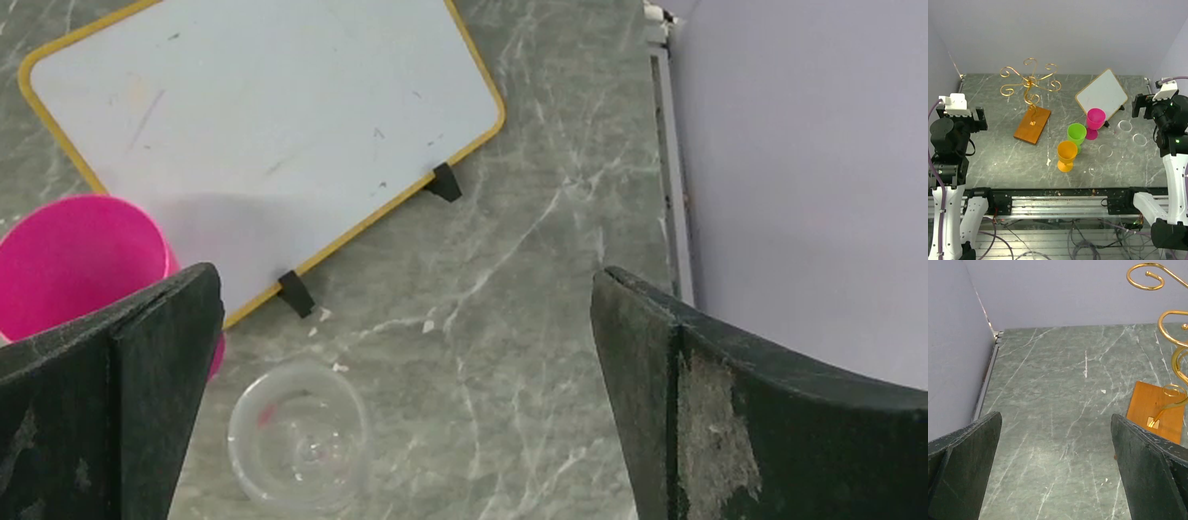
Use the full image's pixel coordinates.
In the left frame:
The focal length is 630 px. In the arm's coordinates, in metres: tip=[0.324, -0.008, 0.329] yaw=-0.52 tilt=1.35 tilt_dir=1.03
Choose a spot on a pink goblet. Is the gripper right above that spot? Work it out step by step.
Pink goblet: pixel (75, 274)
Spot straight below the gripper: (379, 433)
Offset right in the image ≈ -0.175 m
Offset up in the image ≈ 0.066 m
Image right, in the arm's axes = (cos(yaw), sin(yaw)) = (cos(-0.52), sin(-0.52)) = (0.868, -0.497)
Image up, in the arm's axes = (-sin(yaw), cos(yaw)) = (0.497, 0.868)
Move = offset right × image right + offset up × image up = -0.175 × (0.868, -0.497) + 0.066 × (0.497, 0.868) = (-0.119, 0.144) m
Goal = tip + move = (0.324, -0.008) + (-0.119, 0.144) = (0.205, 0.136) m
Distance to move = √((-0.119)² + 0.144²) = 0.187 m
Lined up (within 0.02 m)? 0.187 ≥ 0.02, so no
